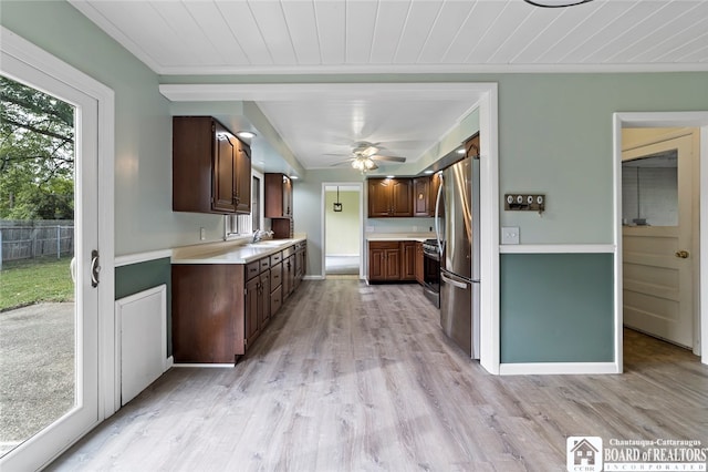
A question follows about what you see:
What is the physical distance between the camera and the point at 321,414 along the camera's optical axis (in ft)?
6.78

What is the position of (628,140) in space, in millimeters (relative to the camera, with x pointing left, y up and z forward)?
(-3004, 1046, 3637)

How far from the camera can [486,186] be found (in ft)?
8.89

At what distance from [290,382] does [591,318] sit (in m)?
2.43

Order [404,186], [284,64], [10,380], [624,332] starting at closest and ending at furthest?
[10,380], [284,64], [624,332], [404,186]

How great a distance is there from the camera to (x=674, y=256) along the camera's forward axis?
10.6 feet

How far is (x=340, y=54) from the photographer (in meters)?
2.43

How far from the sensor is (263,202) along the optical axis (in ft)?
19.6

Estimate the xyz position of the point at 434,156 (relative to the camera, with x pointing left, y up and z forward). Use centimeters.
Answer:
(-124, 122, 514)

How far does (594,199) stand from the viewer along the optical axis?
8.77 ft

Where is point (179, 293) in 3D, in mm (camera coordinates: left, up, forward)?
(1457, -476, 2783)

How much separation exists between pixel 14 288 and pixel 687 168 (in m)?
4.99

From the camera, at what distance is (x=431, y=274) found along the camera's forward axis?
504 cm

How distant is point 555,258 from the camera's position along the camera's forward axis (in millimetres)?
2668

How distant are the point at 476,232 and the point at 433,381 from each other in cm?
126

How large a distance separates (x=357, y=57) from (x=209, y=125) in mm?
1380

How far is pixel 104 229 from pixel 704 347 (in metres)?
4.72

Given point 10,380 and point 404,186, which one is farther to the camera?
point 404,186

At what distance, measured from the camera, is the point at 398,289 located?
20.2 ft

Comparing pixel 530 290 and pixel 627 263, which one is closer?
pixel 530 290

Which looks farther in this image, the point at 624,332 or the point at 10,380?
the point at 624,332

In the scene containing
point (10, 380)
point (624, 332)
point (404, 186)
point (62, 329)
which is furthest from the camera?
point (404, 186)

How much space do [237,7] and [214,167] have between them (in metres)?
1.37
